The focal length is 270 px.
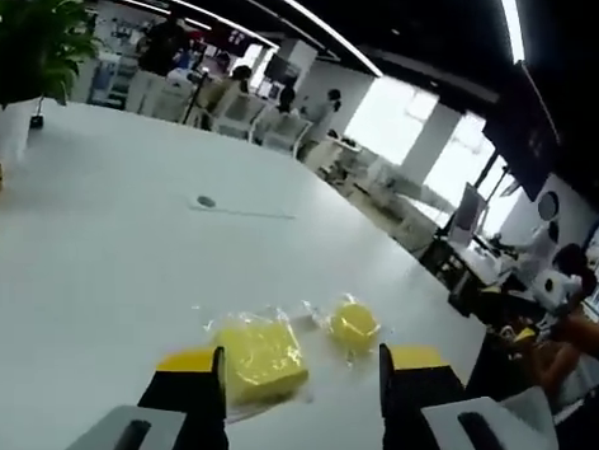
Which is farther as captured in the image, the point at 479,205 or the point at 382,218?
the point at 382,218

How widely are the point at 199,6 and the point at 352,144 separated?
4837mm

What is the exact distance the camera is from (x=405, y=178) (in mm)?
4880

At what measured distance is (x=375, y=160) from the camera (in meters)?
4.81

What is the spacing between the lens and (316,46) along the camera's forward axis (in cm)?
585.9

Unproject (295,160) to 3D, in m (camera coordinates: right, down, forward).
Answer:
(-0.022, -0.313, 1.289)

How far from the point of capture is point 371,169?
534.8cm

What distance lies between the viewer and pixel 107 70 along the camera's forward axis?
6.549 ft

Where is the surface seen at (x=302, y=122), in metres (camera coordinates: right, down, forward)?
(0.036, -1.225, 3.070)

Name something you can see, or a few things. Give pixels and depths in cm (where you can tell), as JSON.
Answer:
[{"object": "round block", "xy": [354, 324], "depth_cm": 36.4}, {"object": "square block", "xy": [262, 357], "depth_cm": 24.3}, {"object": "potted plant", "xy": [13, 45]}, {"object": "white table", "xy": [83, 248], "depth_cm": 26.5}]

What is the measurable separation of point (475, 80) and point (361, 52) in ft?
7.72

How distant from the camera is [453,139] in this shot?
14.292ft

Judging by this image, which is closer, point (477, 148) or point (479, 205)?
point (479, 205)

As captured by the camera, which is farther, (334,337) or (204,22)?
(204,22)

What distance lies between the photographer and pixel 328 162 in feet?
16.45

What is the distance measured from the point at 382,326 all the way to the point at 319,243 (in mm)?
249

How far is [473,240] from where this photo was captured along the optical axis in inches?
63.30

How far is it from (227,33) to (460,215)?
322.4 centimetres
